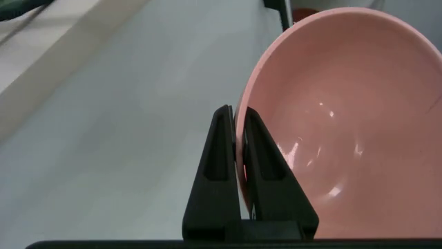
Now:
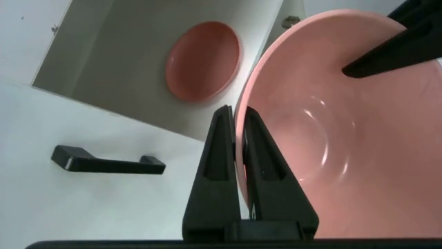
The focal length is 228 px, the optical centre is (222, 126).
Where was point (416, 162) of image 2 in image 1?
out of view
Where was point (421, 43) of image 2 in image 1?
out of view
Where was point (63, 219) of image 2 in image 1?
[249, 40]
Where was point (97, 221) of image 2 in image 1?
[253, 64]
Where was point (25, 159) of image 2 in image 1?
out of view
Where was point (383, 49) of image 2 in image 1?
out of view
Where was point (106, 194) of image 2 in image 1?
[266, 46]
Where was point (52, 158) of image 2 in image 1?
out of view
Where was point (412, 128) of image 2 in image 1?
out of view
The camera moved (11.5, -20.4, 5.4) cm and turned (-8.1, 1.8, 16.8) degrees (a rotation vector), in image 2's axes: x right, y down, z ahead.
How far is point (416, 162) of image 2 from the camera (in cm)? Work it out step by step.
Same point in image 1: out of view, so can't triangulate
Depth by eye ≈ 15.5 cm
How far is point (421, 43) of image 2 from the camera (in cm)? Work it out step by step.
Same point in image 1: out of view, so can't triangulate
Depth by eye ≈ 11.8 cm
